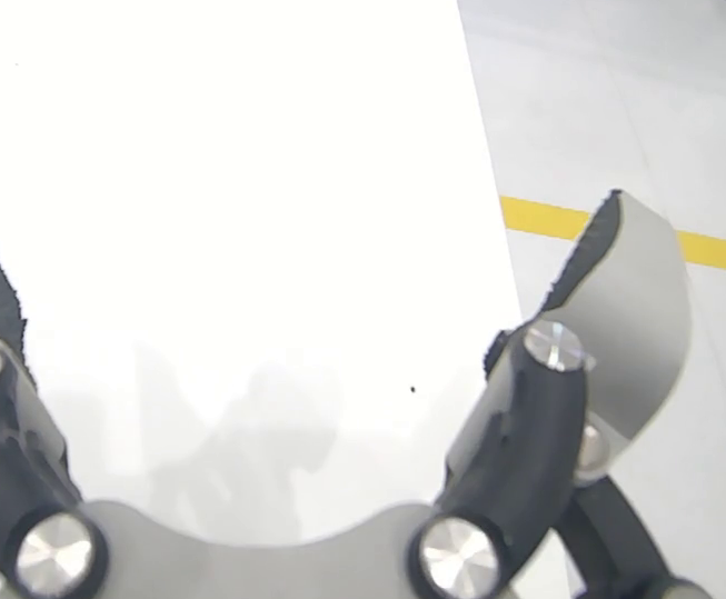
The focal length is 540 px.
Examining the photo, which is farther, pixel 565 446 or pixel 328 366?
pixel 328 366

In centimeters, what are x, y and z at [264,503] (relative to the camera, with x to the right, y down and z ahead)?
(-3.6, 7.4, 20.5)

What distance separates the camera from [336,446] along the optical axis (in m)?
0.223

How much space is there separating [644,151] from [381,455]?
5.290ft

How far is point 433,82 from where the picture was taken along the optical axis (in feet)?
1.089

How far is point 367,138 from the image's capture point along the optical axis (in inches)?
11.58

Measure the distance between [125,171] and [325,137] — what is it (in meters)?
0.109

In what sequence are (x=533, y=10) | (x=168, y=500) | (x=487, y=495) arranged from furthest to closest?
(x=533, y=10), (x=168, y=500), (x=487, y=495)

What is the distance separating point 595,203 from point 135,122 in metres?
1.358

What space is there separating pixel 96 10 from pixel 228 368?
224 millimetres

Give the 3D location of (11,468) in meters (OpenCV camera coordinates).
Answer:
(-0.046, 0.023, 0.067)

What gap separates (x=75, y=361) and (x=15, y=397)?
0.450 ft

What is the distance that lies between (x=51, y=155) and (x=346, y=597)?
9.42 inches

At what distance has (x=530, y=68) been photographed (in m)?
1.589

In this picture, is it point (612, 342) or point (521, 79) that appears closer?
point (612, 342)

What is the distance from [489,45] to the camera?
1592 mm

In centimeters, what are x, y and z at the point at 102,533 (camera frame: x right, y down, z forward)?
(-2.8, 2.6, 5.9)

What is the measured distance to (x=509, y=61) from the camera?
1577 mm

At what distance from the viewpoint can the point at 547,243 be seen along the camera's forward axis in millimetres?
1304

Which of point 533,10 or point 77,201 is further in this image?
point 533,10

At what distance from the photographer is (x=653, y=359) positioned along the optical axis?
9.2 cm

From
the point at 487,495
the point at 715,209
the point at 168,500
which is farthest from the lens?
the point at 715,209

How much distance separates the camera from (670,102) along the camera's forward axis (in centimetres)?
171.4
